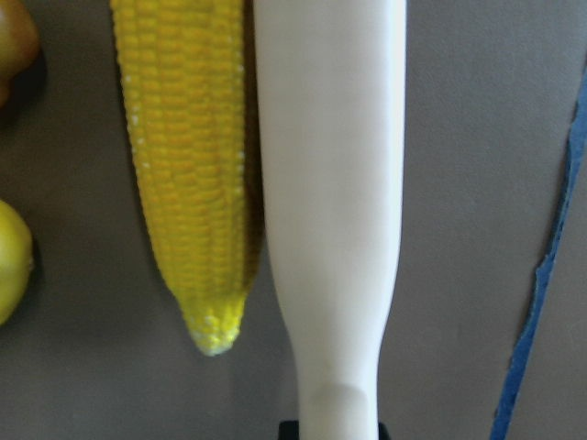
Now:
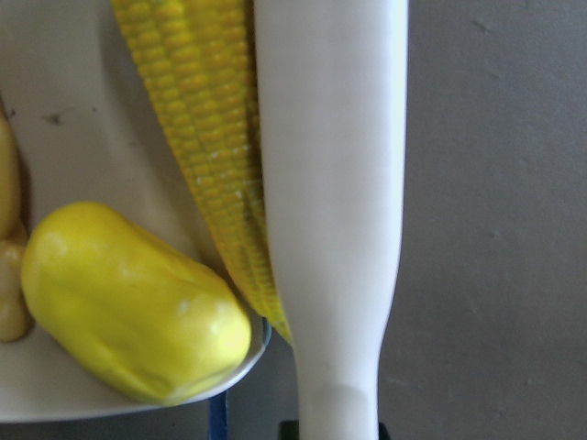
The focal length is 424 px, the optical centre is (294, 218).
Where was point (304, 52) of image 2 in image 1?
moved
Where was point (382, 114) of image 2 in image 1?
moved
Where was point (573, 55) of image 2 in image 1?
out of view
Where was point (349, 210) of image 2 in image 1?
moved
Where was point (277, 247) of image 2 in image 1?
moved
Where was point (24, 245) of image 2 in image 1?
out of view
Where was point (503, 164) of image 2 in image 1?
out of view
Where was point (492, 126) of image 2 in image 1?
out of view
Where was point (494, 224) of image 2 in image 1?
out of view
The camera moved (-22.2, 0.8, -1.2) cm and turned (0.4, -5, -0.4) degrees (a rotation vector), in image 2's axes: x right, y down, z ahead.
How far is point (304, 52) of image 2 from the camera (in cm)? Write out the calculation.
In image 1: it moved, so can't triangulate
Depth ≈ 10.2 cm
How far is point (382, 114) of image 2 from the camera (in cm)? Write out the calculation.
In image 1: it moved, so can't triangulate
Depth ≈ 10.4 cm
